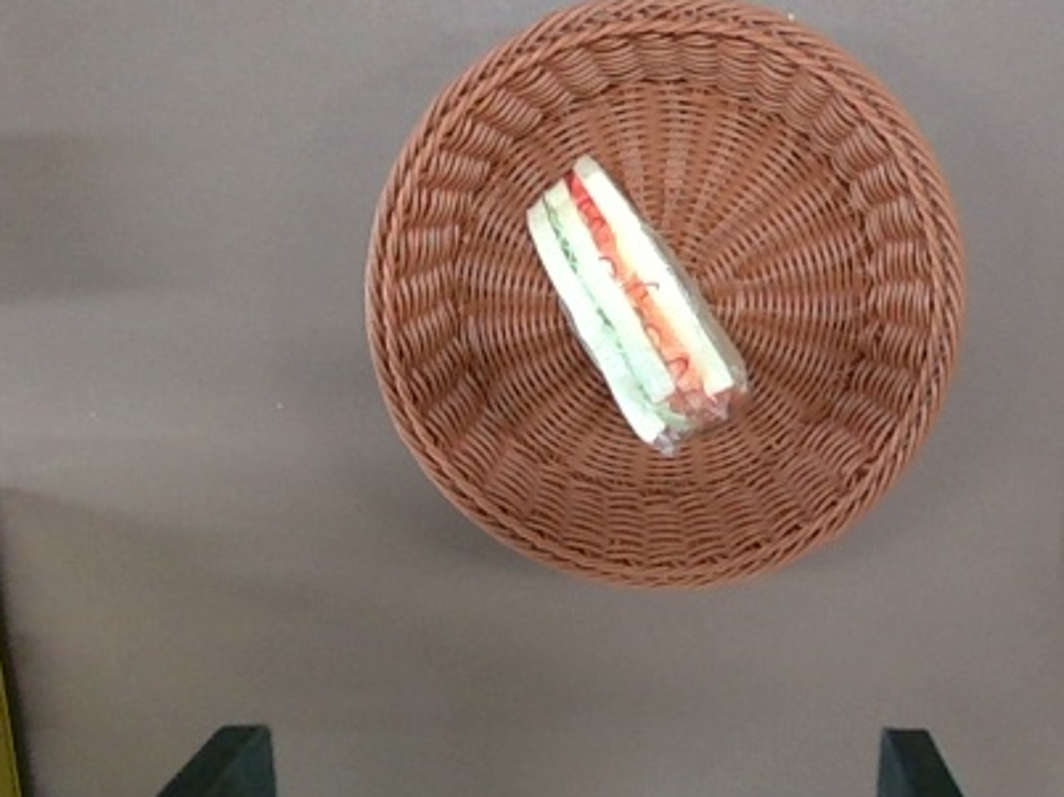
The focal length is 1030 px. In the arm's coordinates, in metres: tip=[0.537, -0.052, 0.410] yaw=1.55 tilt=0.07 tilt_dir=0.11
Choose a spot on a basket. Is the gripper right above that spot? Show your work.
Basket: at (483, 483)
Going straight down, the gripper lands at: (622, 381)
Error right in the image ≈ -0.076 m
Error up in the image ≈ -0.069 m
Image right, in the arm's axes = (cos(yaw), sin(yaw)) = (cos(1.55), sin(1.55)) = (0.021, 1.000)
Image up, in the arm's axes = (-sin(yaw), cos(yaw)) = (-1.000, 0.021)
Move = error right × image right + error up × image up = -0.076 × (0.021, 1.000) + (-0.069) × (-1.000, 0.021) = (0.067, -0.077) m
Goal = tip + move = (0.537, -0.052) + (0.067, -0.077) = (0.604, -0.129) m
Distance to move = √(0.067² + (-0.077)²) = 0.102 m
Lined up (within 0.02 m)? 0.102 ≥ 0.02, so no
